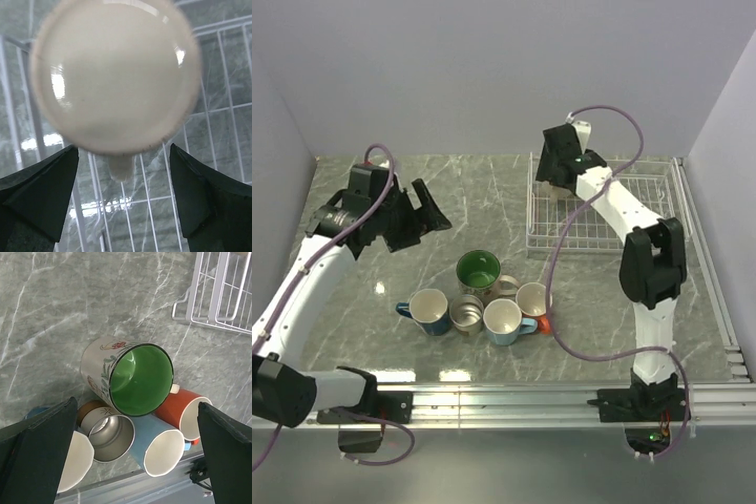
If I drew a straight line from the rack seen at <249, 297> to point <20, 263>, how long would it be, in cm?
50.5 cm
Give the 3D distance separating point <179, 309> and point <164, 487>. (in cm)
41.7 cm
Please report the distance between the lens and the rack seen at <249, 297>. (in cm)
53.0 cm
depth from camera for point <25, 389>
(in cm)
33.5 cm
